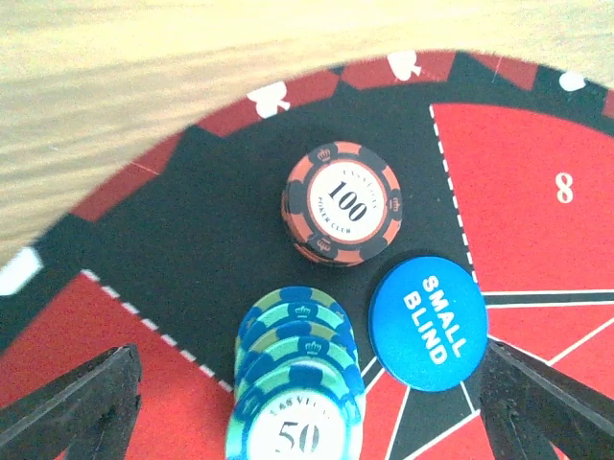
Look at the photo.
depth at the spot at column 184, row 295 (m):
0.118
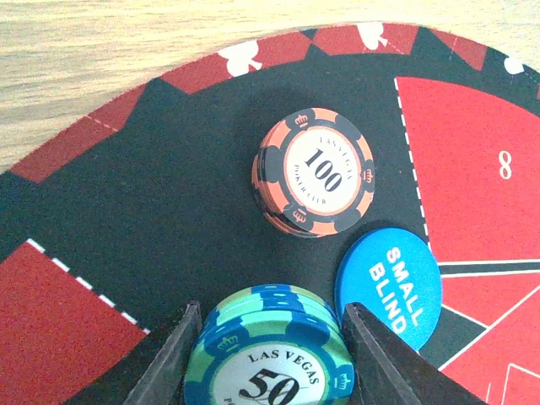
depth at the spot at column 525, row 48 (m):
0.177
